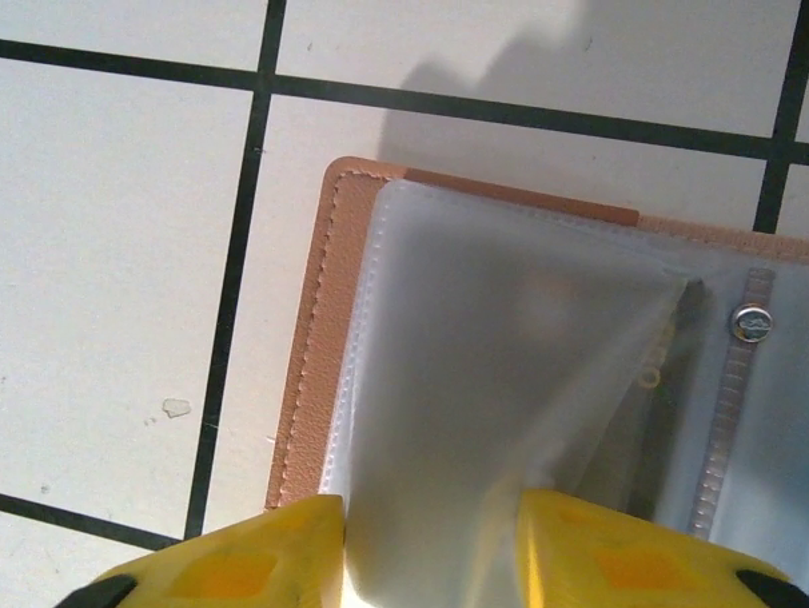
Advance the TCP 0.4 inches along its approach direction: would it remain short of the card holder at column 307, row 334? yes
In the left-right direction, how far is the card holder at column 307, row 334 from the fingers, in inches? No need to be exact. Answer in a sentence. The arm's lateral step to align the jaws with the card holder at column 307, row 334 is 1 inch left.
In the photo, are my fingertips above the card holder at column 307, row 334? No.
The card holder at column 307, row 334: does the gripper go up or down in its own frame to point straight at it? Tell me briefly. It's up.
